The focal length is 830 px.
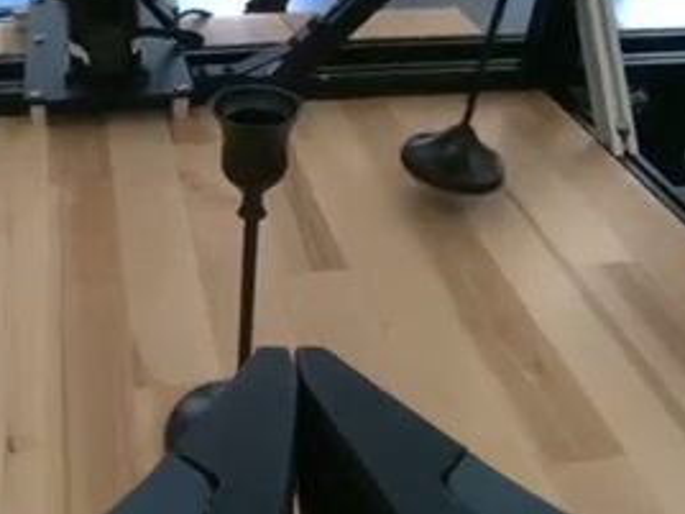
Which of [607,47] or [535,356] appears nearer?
[535,356]

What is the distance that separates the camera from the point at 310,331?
1.528ft

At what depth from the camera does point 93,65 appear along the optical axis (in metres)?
0.631

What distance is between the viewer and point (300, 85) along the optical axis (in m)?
0.685

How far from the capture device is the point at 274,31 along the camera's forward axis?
2.676ft

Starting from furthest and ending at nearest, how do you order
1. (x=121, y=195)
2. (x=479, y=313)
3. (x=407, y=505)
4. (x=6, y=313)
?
1. (x=121, y=195)
2. (x=479, y=313)
3. (x=6, y=313)
4. (x=407, y=505)

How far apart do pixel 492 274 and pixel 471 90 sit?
10.11 inches

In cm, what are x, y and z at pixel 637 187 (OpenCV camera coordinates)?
(20.9, -5.0, 63.0)

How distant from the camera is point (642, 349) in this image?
0.486m

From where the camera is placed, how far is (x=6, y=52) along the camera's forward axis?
716 mm

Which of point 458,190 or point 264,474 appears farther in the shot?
point 458,190

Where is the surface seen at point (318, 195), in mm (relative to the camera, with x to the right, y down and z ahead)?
(-19, -43, 581)

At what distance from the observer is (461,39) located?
2.545 ft

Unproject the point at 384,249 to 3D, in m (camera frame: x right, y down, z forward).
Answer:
(0.025, -0.005, 0.538)

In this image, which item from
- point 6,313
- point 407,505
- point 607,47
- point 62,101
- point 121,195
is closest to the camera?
point 407,505

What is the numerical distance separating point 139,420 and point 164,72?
342 millimetres

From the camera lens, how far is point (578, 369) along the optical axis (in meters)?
0.466

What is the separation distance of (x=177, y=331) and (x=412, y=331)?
132 millimetres

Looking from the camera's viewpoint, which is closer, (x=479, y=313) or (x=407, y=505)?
(x=407, y=505)

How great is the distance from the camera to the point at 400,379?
444 mm

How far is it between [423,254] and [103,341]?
210mm

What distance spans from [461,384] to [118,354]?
181mm
